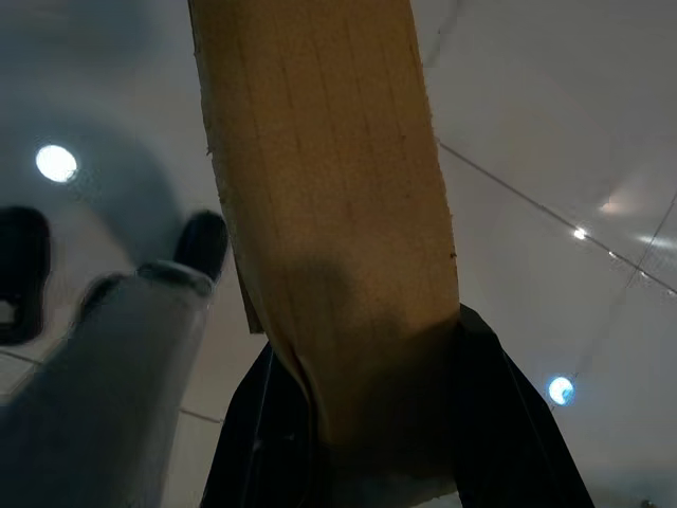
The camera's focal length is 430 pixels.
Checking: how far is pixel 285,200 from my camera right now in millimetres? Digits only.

75

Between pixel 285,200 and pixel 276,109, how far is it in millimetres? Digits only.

16

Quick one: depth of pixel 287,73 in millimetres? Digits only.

76

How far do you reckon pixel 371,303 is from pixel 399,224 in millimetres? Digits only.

16

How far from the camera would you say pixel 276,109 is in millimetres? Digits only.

75

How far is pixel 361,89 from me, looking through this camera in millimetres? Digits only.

79

